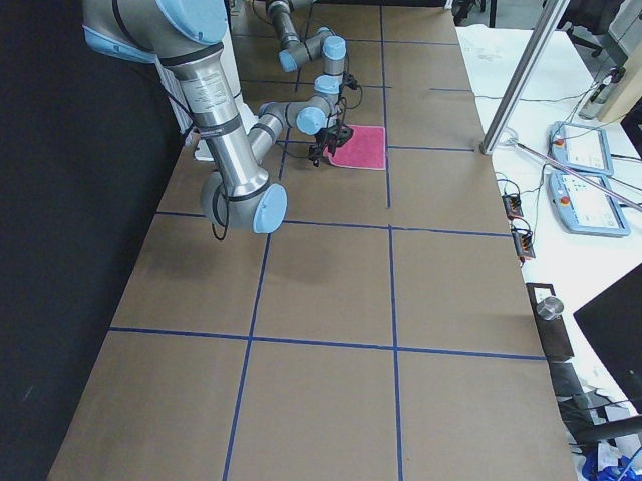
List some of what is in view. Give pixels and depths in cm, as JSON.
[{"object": "pink and grey towel", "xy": [365, 148], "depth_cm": 144.8}, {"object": "aluminium frame post", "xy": [506, 109], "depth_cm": 126.3}, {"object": "grabber reach tool", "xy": [508, 137], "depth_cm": 162.7}, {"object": "black tray with metal cylinder", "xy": [554, 333], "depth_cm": 106.7}, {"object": "orange connector box two", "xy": [522, 237], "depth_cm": 129.3}, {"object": "orange connector box one", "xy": [513, 204], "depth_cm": 137.0}]
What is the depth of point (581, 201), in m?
1.416
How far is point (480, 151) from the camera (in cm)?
143.1
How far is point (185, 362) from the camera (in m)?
0.981
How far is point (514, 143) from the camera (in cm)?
162.7
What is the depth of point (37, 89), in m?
0.802
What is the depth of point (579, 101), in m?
1.758
